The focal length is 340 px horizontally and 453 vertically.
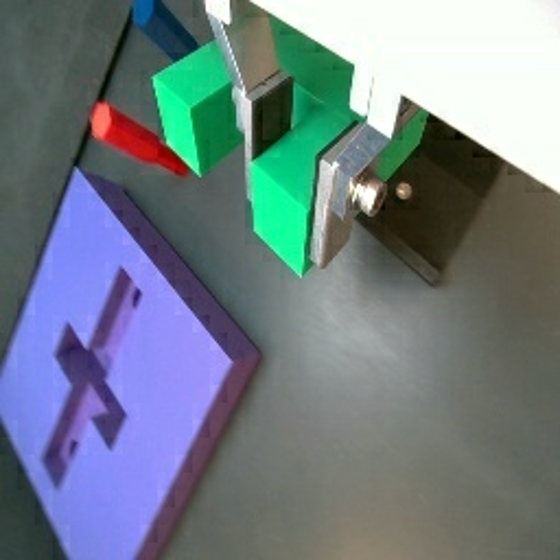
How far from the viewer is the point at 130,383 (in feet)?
1.000

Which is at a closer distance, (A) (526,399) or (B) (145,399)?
(A) (526,399)

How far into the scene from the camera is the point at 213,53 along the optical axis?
0.185 m

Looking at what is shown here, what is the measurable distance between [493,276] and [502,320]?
24 millimetres

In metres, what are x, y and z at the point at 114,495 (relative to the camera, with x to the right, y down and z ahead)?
(-0.144, 0.145, 0.307)

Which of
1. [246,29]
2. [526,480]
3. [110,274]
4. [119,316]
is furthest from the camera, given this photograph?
[119,316]

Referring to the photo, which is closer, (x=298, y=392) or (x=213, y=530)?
(x=298, y=392)

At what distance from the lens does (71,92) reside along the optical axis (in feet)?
1.302

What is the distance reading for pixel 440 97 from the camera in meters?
0.069

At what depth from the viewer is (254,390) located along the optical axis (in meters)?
0.313

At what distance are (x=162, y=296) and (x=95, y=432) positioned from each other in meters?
0.125

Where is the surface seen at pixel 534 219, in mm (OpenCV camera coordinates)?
(179, -32, 232)

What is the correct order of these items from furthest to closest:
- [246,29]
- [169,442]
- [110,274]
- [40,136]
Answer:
[40,136] > [110,274] > [169,442] > [246,29]

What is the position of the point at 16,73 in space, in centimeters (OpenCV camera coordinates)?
(-28.3, -17.3, 37.4)

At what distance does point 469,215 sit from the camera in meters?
0.242

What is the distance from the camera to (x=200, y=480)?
0.333 meters

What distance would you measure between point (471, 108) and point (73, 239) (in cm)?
36.6

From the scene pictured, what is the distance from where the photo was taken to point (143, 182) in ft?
1.246

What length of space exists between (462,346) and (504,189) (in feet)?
0.290

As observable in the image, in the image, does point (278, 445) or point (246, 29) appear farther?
point (278, 445)

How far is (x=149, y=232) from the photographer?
0.346m

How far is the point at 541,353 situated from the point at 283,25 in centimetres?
23.2

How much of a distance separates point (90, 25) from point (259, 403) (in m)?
0.364
